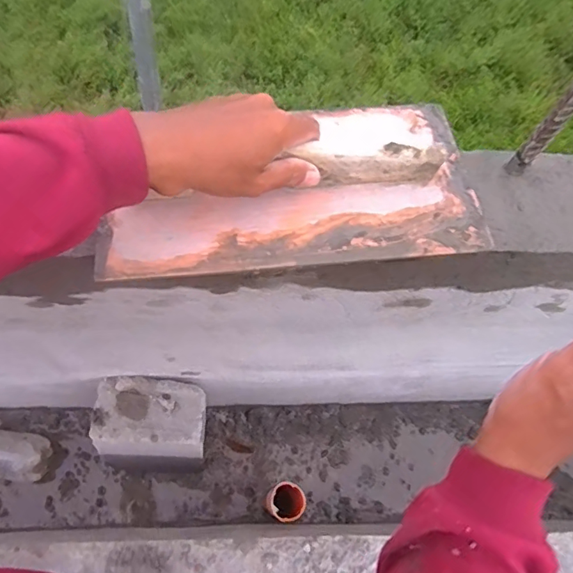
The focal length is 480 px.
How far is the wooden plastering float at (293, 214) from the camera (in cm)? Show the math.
Edge pixels: (100, 241), (482, 209)
Real span ~ 32.9 cm
Span in the image = sqrt((482 - 100)**2 + (241 - 209)**2) = 383 px
Distance = focal length * real span / span in the image = 480 * 32.9 / 383 = 41.2 cm
